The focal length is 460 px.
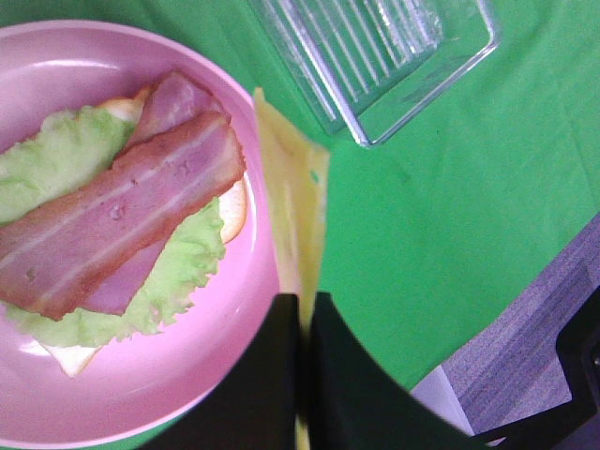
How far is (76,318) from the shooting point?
22.6cm

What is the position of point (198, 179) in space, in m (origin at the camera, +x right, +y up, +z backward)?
(-0.052, 0.013, -0.241)

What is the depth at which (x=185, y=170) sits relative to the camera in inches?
9.29

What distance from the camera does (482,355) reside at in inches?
58.18

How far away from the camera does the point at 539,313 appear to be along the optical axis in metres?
1.587

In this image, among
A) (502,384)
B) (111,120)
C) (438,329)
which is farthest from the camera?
(502,384)

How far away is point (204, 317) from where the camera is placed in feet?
0.902

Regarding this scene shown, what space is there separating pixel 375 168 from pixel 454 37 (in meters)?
0.110

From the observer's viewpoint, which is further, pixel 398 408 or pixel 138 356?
pixel 138 356

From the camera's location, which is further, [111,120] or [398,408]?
[111,120]

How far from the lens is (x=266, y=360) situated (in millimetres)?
84

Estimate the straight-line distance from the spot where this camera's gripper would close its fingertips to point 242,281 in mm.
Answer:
165

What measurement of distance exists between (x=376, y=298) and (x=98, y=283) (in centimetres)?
20.0

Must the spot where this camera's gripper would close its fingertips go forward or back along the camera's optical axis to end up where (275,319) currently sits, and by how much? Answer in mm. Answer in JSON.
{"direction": "back", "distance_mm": 20}

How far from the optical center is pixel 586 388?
17.44 inches

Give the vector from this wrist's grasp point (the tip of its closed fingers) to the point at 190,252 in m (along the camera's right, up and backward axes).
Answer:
(-0.057, 0.006, -0.127)

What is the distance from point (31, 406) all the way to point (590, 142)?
0.489 m

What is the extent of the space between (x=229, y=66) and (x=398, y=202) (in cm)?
15.8

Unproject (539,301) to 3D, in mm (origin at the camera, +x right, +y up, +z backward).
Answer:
(816, -328, -1580)

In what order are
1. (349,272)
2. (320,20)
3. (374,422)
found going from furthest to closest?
(349,272) → (320,20) → (374,422)

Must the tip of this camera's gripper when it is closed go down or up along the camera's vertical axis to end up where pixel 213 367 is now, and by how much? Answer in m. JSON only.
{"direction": "down", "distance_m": 0.062}

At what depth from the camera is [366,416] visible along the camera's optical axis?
67 mm

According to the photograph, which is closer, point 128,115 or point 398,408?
point 398,408

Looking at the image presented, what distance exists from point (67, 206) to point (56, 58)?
2.81 inches

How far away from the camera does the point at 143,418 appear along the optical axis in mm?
245

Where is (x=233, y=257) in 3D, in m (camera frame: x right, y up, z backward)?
(-0.039, -0.032, -0.277)

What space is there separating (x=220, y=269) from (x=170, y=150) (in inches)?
3.16
